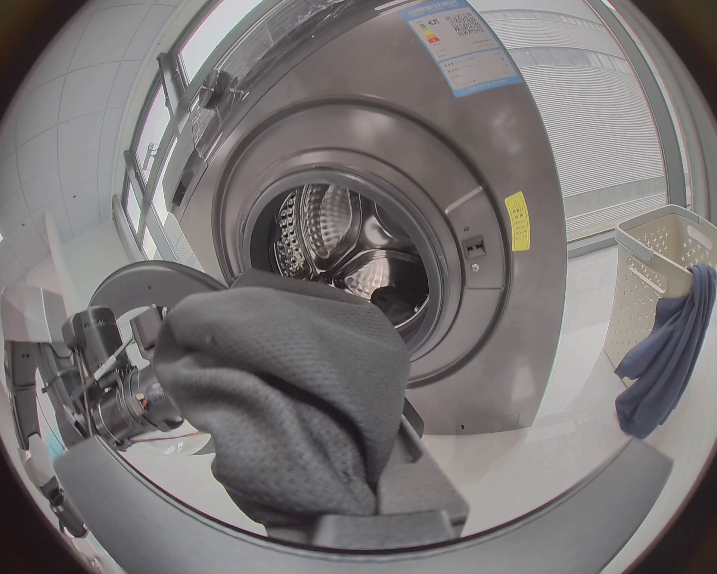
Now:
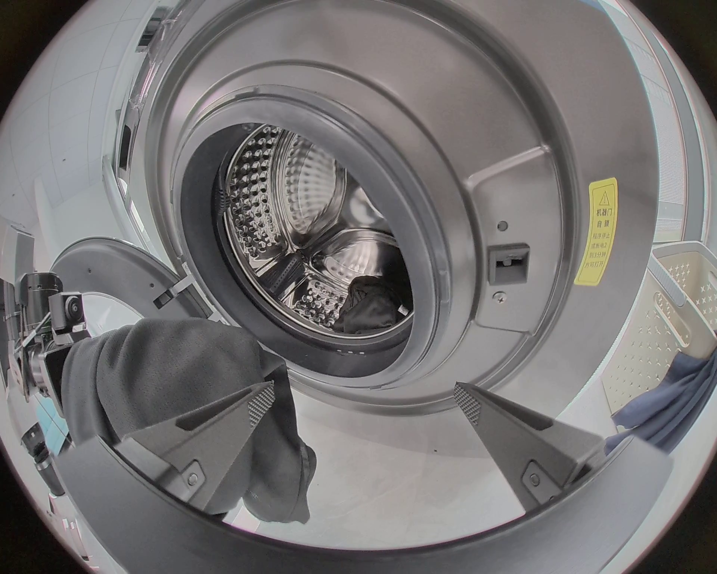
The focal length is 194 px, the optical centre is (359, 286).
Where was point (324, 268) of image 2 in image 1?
[345, 286]
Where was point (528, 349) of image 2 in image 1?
[504, 299]
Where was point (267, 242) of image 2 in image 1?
[295, 267]
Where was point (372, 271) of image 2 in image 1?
[387, 284]
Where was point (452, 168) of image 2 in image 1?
[437, 205]
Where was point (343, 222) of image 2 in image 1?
[360, 245]
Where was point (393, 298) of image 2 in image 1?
[408, 300]
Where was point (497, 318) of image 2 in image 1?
[478, 281]
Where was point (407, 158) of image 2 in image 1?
[416, 203]
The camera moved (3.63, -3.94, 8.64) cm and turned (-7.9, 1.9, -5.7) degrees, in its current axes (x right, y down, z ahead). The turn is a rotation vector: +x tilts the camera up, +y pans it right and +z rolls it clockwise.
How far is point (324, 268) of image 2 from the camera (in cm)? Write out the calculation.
In image 1: (345, 286)
Lens distortion: small
Corrected for the turn = (345, 286) rotated by (7.9, -1.9, 5.7) degrees = (340, 257)
Parallax in x = 340 - 324 = 16 px
Pixels from centre = 340 - 359 = -19 px
Depth = (focal length * move right - pixels from centre * move ahead) / parallax = (194 * 3.63 - (-19) * 8.64) / 16 = (704.22 - (-164.16)) / 16 = 868.38 / 16 = 54.3 cm
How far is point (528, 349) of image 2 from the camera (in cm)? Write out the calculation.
In image 1: (504, 299)
Lens distortion: too large to triangulate
Depth by eye: about 10.3 cm
